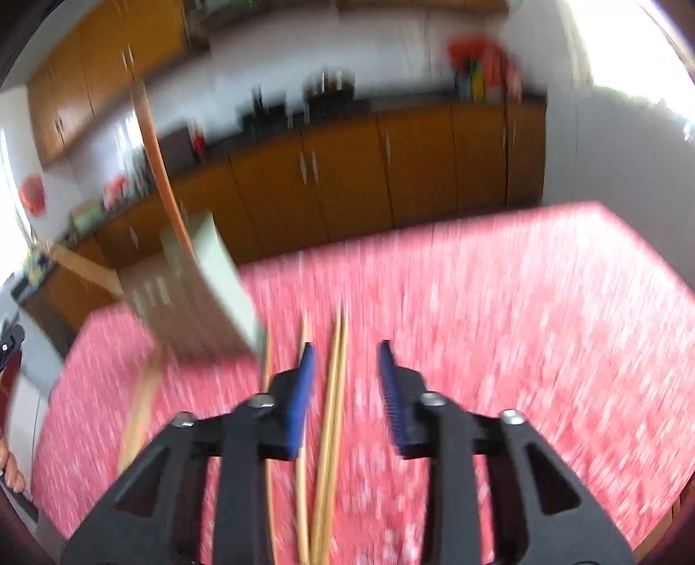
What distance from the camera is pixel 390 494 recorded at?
0.15 meters

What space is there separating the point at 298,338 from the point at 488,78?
189.6cm

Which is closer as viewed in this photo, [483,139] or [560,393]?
[560,393]

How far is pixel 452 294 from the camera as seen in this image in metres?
0.30

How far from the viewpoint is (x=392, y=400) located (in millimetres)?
81

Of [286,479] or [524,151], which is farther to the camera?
[524,151]

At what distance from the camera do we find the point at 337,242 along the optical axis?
1549mm

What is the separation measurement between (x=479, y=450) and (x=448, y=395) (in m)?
0.16

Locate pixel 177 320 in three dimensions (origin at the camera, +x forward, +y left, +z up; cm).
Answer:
(23.9, 17.9, -4.0)

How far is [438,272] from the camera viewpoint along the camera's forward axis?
1.107ft

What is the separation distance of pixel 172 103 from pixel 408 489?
223.2cm

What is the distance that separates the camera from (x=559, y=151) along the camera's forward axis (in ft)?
3.80

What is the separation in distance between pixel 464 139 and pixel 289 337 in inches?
57.56

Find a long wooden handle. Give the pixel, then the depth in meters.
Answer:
[161, 174], 0.126 meters

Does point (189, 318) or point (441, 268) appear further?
point (441, 268)

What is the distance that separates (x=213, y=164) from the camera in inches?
45.10

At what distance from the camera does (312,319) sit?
31.7 centimetres

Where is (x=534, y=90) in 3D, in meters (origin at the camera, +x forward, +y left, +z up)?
(1.102, -1.249, 1.285)

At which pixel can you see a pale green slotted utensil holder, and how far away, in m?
(204, 295), 0.221 m
